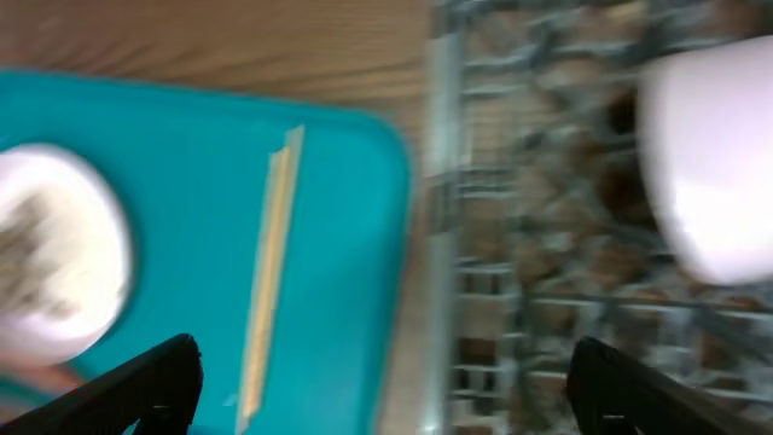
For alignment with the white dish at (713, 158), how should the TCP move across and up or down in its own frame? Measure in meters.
0.13 meters to the right; 0.03 meters up
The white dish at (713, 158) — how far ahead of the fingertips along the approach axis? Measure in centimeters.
8 centimeters
